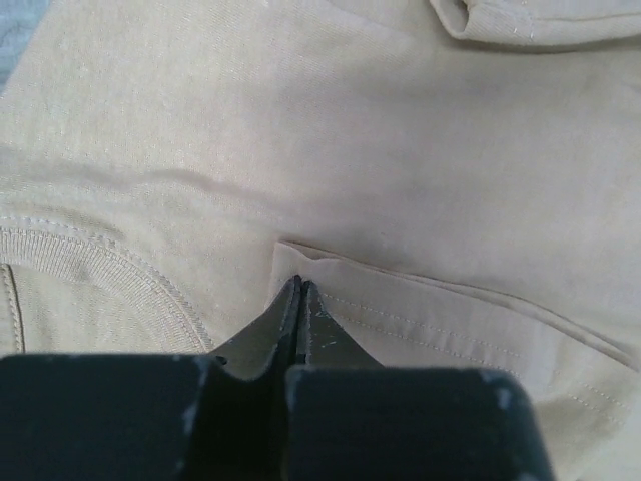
please estimate depth for pixel (623, 301)
Report lengths in metres. Digits only.
0.169

Please tell me the depth of pixel (530, 388) as seen from the camera. Report lengths in metres. Digits only.
0.171

Could you estimate how far pixel (66, 197) is from the camera? Report lengths in metres. Digits only.
0.141

Which would the camera see as farther away: pixel (435, 151) or pixel (151, 379)?
pixel (435, 151)

